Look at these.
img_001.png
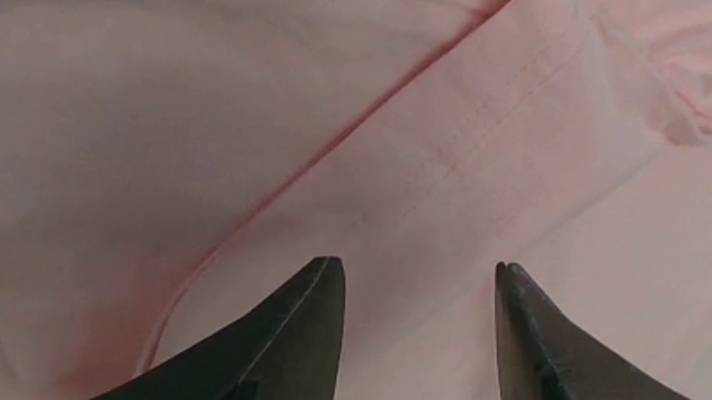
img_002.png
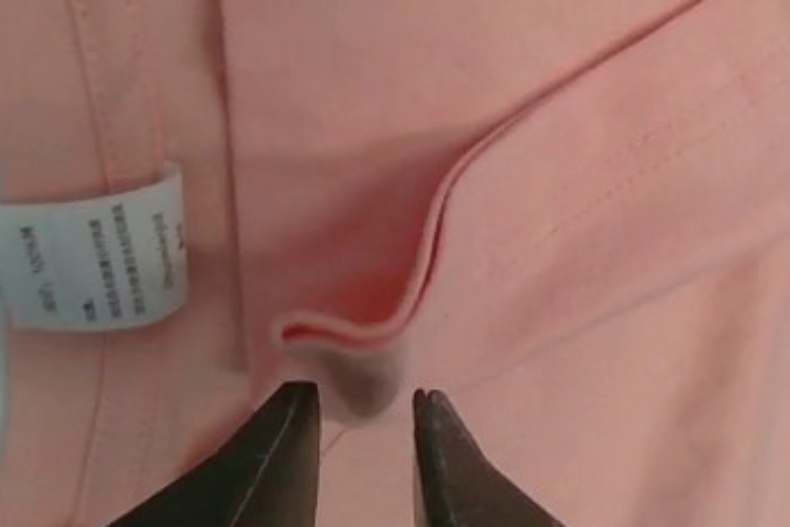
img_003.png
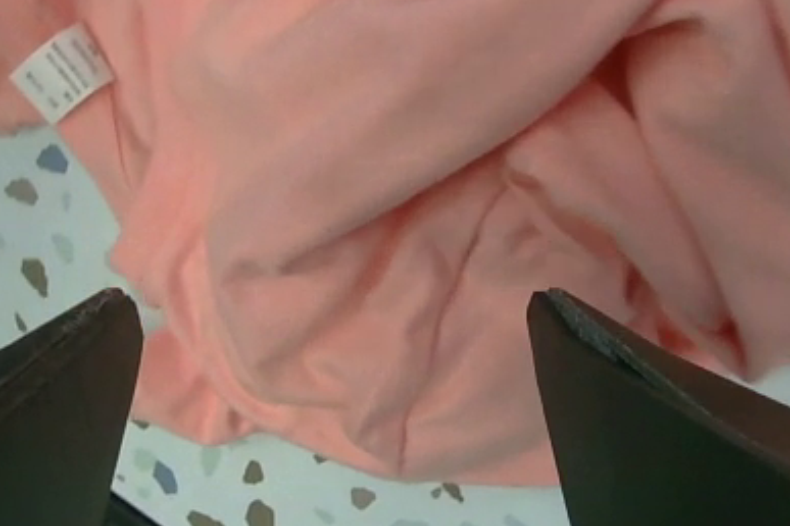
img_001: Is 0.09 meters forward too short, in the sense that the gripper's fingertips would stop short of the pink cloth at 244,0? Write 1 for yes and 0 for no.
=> 0
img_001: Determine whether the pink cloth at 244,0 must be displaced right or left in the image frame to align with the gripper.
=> right
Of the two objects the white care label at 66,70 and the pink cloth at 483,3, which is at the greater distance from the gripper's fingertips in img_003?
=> white care label
